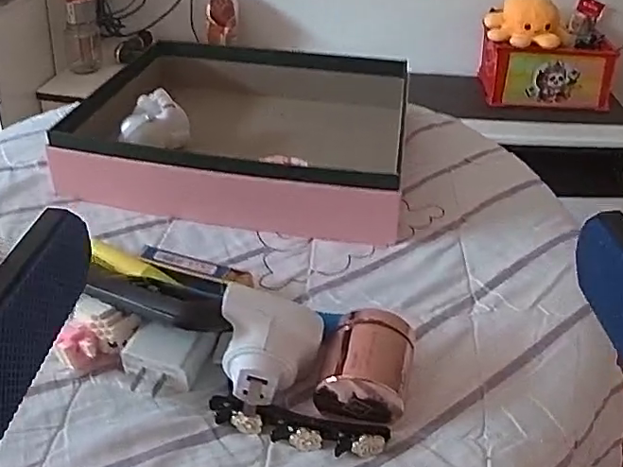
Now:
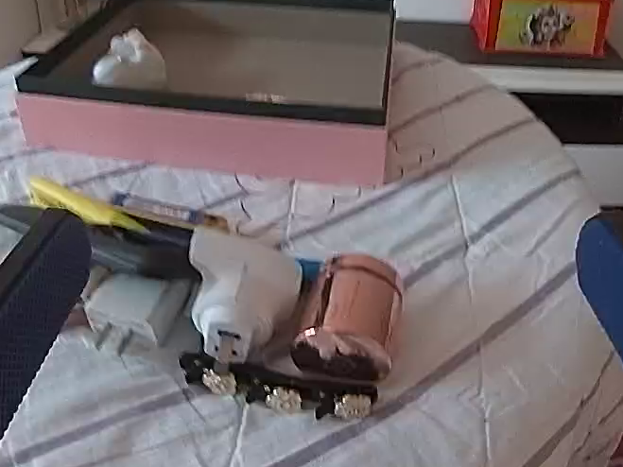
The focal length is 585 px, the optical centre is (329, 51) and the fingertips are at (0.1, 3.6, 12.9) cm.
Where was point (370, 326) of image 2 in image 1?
[384, 374]
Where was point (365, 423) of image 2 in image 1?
[379, 459]
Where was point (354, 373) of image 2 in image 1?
[370, 416]
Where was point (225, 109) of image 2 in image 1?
[247, 170]
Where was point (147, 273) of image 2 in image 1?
[181, 324]
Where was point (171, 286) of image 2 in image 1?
[202, 336]
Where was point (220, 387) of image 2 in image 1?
[247, 426]
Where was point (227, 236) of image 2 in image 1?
[251, 290]
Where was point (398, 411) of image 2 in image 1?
[409, 450]
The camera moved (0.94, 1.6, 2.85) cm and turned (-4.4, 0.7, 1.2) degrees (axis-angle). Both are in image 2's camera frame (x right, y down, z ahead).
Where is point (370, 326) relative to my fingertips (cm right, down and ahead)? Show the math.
In image 1: (384, 374)
Lens distortion: too large to triangulate
Estimated depth ≈ 23.3 cm
Right of the camera ≈ 1.8 cm
Down from the camera ≈ 12.0 cm
Offset = (right, down, depth) - fingertips = (1.8, 12.0, 23.3) - (0.1, 3.6, 12.9) = (1.7, 8.4, 10.4) cm
Would the fingertips close on that exact spot? no
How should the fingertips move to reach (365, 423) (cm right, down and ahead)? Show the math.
In image 1: (379, 459)
Lens distortion: too large to triangulate
Estimated depth ≈ 21.7 cm
Right of the camera ≈ 1.6 cm
Down from the camera ≈ 16.2 cm
Offset = (right, down, depth) - fingertips = (1.6, 16.2, 21.7) - (0.1, 3.6, 12.9) = (1.5, 12.6, 8.8) cm
Would the fingertips close on that exact spot? no
